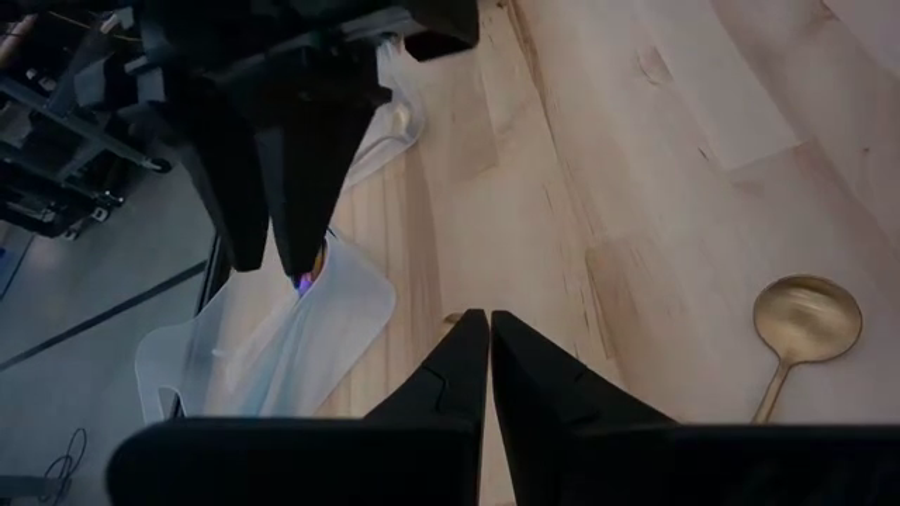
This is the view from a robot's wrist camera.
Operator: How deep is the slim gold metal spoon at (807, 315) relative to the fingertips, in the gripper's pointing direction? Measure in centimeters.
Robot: approx. 9.4 centimeters
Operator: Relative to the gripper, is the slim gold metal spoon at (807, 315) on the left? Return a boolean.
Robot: false
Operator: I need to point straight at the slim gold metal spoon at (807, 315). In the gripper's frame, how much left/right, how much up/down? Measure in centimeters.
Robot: 15.6 centimeters right, 4.3 centimeters down
